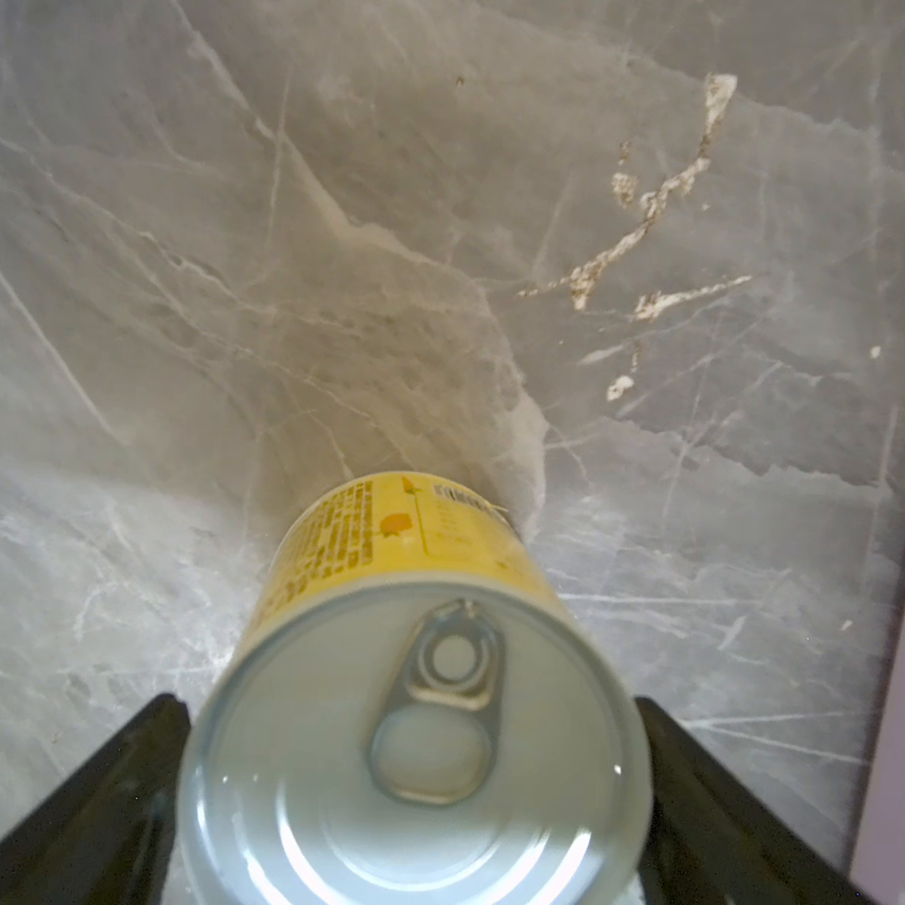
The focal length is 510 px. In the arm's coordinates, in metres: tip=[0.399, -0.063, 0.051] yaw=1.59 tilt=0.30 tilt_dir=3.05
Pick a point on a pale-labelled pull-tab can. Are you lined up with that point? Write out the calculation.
Pale-labelled pull-tab can: pixel (438, 718)
Spot straight below the gripper: (394, 724)
Offset right in the picture ≈ 0.006 m
Offset up in the picture ≈ 0.013 m
Picture right, in the arm's axes = (cos(yaw), sin(yaw)) = (cos(1.59), sin(1.59)) = (-0.019, 1.000)
Picture up, in the arm's axes = (-sin(yaw), cos(yaw)) = (-1.000, -0.019)
Move = offset right × picture right + offset up × picture up = 0.006 × (-0.019, 1.000) + 0.013 × (-1.000, -0.019) = (-0.013, 0.006) m
Target = tip + move = (0.399, -0.063) + (-0.013, 0.006) = (0.386, -0.057) m
Length of the move = √((-0.013)² + 0.006²) = 0.014 m
Lined up (within 0.02 m)? 0.014 < 0.02, so yes
